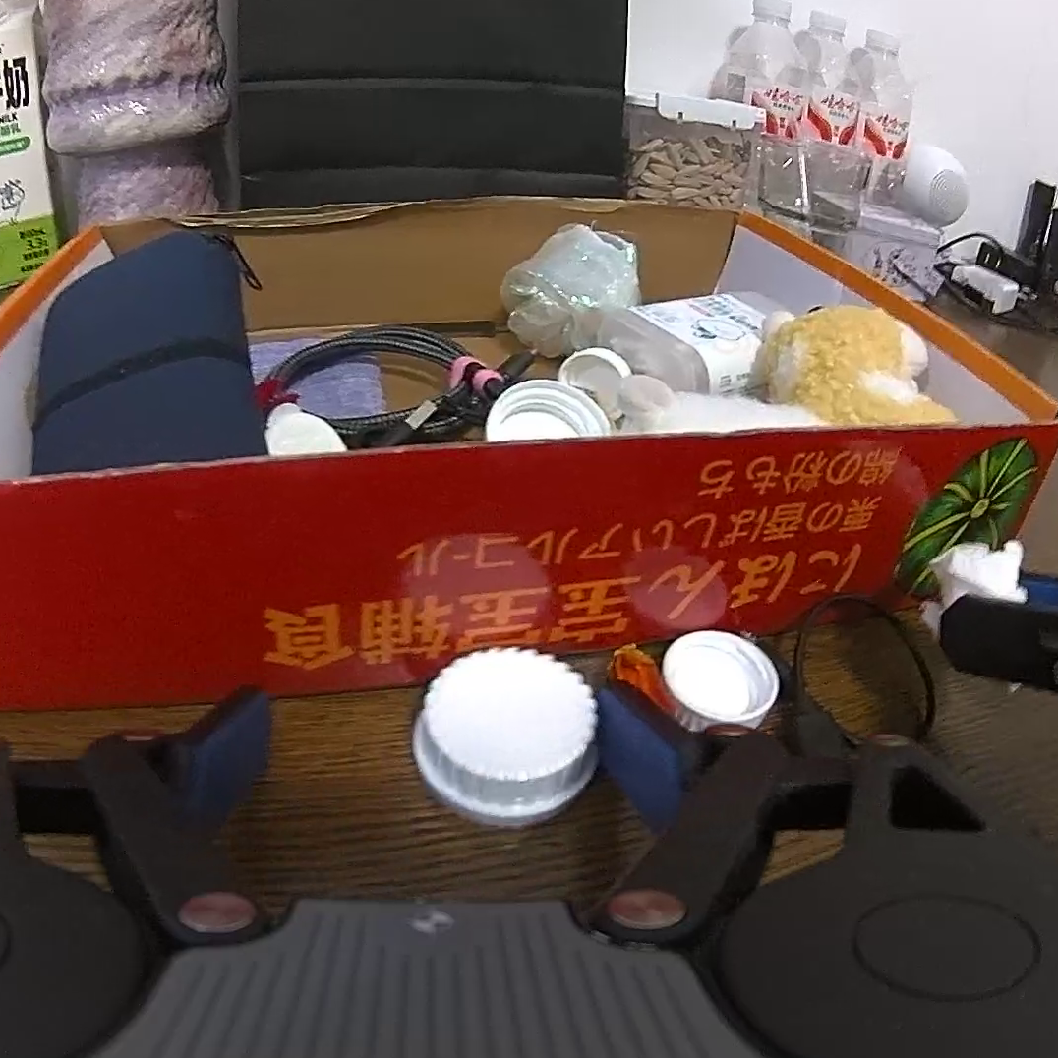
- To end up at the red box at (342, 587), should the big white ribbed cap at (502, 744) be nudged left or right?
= left
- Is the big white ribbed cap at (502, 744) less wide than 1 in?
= No
